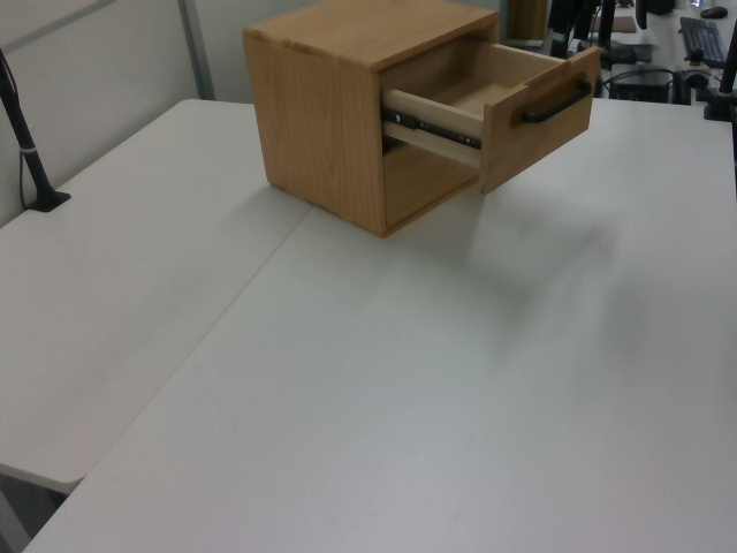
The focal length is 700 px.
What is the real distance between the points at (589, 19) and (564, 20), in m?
0.12
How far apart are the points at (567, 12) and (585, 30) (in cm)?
12.9
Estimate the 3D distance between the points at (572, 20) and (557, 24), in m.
0.03
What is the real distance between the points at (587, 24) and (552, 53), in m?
0.10
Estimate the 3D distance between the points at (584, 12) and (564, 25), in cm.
12.0
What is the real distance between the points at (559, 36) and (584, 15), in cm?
9.4
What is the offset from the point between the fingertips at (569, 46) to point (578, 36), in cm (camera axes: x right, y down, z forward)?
2.2, -2.5, 2.9
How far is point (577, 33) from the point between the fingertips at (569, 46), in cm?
4.4
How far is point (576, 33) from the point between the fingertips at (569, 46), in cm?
4.5
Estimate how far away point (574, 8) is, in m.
0.96
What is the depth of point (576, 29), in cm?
105.6
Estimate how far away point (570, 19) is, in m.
0.96
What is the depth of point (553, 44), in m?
0.98
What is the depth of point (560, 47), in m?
0.98
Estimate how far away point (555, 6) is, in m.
0.94
